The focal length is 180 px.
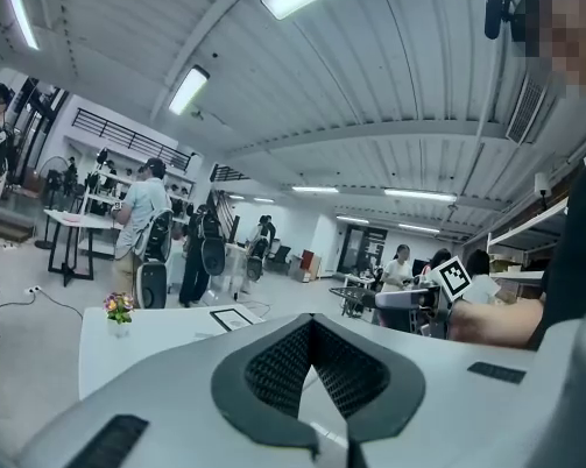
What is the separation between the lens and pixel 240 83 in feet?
5.707

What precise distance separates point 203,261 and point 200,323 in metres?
1.457

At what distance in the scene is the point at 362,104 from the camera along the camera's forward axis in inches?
63.13

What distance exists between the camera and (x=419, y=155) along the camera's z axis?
2051 mm

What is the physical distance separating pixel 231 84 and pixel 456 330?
283.6 cm

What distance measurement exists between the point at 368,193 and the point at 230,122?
3.234 metres

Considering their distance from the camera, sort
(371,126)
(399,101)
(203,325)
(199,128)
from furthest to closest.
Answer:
(199,128)
(371,126)
(399,101)
(203,325)

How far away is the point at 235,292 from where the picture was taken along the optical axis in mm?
3108

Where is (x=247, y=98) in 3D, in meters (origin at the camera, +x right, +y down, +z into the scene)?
(-0.658, -1.853, 2.019)

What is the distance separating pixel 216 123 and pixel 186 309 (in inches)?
129.75

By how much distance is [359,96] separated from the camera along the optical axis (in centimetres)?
150.5

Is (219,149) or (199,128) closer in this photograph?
(199,128)

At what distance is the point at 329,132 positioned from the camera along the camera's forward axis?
2.246m

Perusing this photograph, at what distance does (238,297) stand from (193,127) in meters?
3.536

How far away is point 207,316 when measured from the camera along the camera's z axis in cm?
79.4

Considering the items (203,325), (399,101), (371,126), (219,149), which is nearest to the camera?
(203,325)

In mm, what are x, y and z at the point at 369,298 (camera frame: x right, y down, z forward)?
(133, 115, 282)

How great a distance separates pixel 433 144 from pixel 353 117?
1.136 metres

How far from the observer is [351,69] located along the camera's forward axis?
120.9 cm

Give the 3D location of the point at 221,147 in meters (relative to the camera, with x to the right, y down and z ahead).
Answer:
(-1.751, -2.082, 3.869)

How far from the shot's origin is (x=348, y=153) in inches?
105.30

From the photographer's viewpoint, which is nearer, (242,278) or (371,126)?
(371,126)

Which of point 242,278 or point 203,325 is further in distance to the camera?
point 242,278
